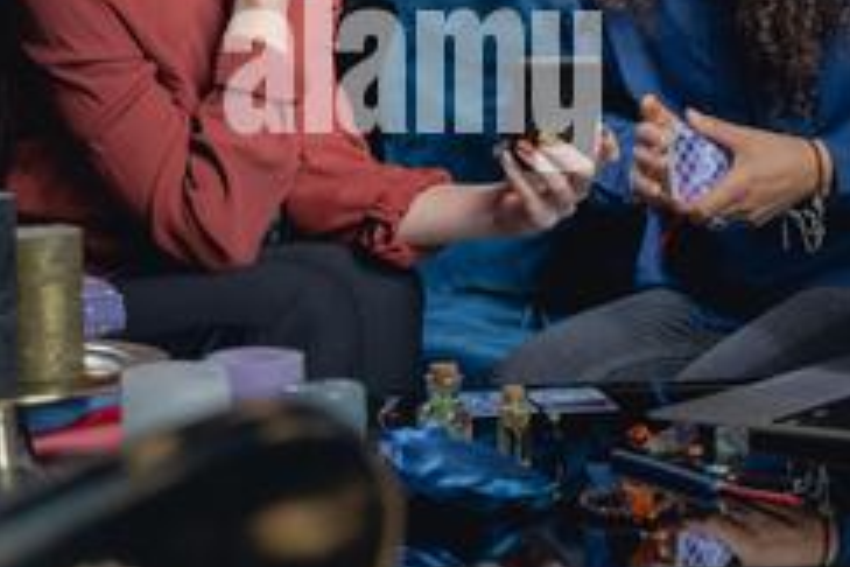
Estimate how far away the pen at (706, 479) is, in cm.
182.0
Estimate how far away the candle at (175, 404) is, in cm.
167.9
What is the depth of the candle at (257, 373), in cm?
185.2
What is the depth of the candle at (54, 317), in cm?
167.9
